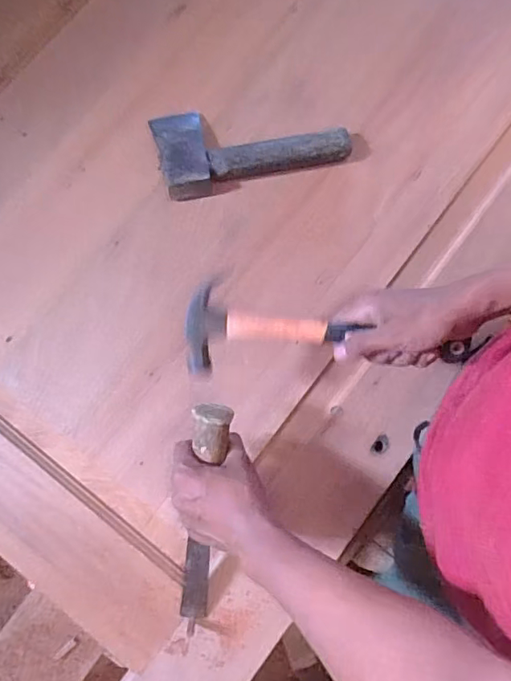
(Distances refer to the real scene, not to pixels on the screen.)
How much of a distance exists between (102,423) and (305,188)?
393 mm

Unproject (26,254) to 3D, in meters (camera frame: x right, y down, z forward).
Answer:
(-0.295, -0.110, 0.648)

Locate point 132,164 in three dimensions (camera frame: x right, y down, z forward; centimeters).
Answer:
(-16.7, -23.9, 68.3)

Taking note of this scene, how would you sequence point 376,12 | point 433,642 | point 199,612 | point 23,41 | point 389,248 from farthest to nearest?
point 23,41 → point 376,12 → point 389,248 → point 199,612 → point 433,642

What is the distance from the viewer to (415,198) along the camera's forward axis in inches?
26.11

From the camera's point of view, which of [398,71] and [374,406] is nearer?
[374,406]

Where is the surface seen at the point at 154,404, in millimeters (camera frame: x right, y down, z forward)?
(-122, 77, 611)

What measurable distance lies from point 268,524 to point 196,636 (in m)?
0.231

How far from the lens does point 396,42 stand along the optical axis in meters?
0.711

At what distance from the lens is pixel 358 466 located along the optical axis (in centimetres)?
59.5

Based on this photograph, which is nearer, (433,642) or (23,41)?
(433,642)

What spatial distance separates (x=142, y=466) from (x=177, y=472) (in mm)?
134

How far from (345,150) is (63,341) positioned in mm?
429

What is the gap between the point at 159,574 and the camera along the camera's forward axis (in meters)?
0.580

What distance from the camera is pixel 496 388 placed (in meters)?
0.378

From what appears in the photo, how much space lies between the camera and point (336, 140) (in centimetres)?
63.8

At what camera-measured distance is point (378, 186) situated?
0.662 metres

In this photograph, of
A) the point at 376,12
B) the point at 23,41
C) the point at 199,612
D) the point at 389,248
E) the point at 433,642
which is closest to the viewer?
the point at 433,642

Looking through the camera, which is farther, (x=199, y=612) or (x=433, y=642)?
(x=199, y=612)

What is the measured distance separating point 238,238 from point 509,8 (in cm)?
52.9

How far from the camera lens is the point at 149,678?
21.79 inches

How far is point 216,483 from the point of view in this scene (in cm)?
46.9

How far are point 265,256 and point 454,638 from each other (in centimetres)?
45.3
